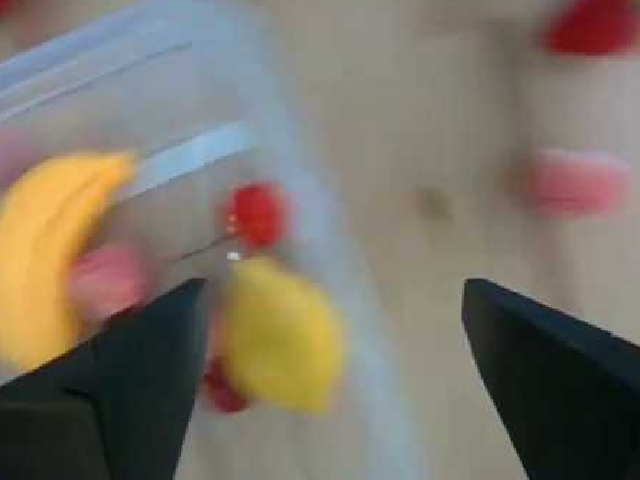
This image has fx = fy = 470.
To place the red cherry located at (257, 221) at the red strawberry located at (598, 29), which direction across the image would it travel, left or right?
right

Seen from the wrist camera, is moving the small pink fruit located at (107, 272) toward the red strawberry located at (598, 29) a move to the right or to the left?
right

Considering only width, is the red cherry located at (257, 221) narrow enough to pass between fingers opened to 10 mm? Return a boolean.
false

